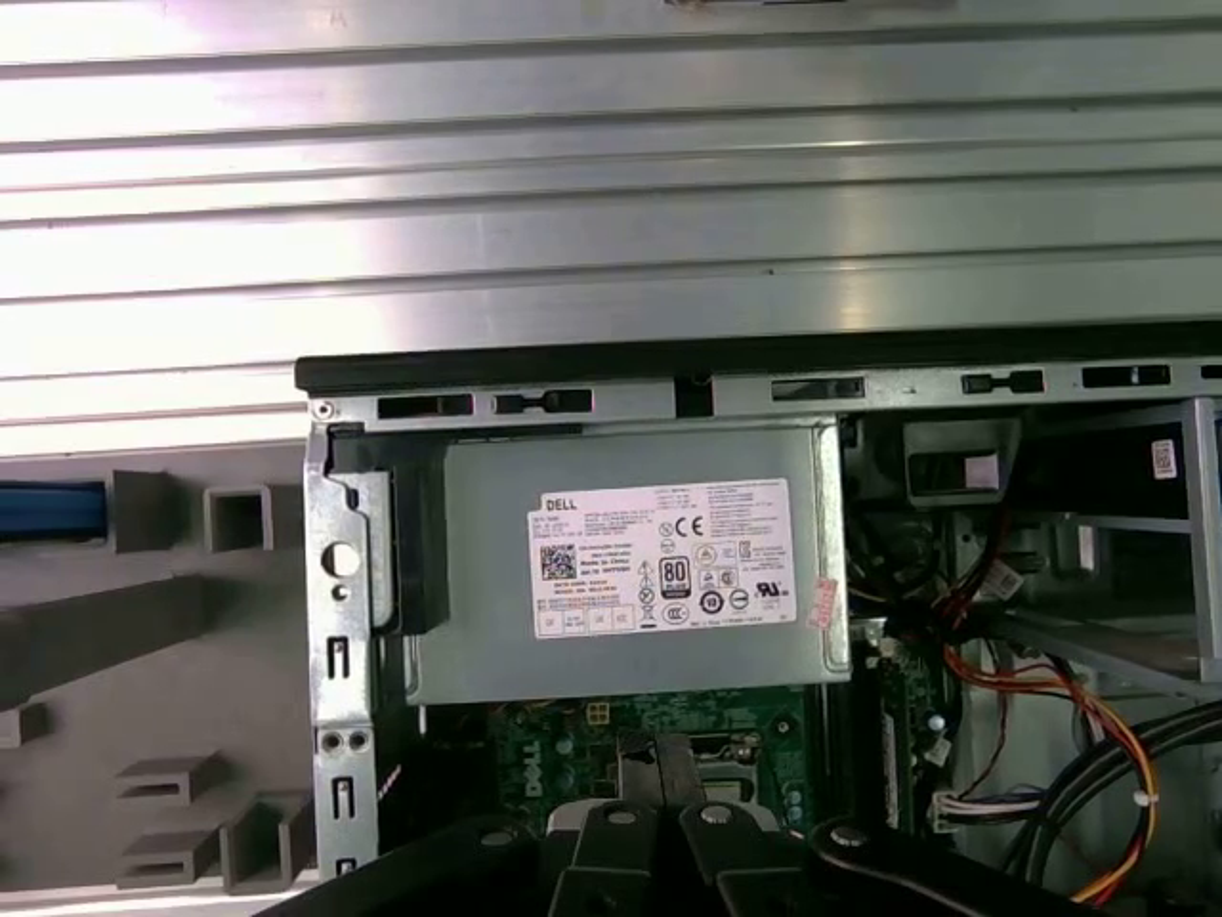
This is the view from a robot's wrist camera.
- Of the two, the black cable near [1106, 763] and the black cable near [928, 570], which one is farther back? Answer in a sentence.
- I think the black cable near [928, 570].
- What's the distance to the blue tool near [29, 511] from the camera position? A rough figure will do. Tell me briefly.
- Roughly 11 inches from the viewpoint.
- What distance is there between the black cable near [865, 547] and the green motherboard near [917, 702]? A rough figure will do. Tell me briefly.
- approx 3 inches
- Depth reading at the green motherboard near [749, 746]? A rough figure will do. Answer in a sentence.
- It's 14 inches away.
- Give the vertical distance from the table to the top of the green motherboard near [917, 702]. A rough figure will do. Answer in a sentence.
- It reaches 2 inches.
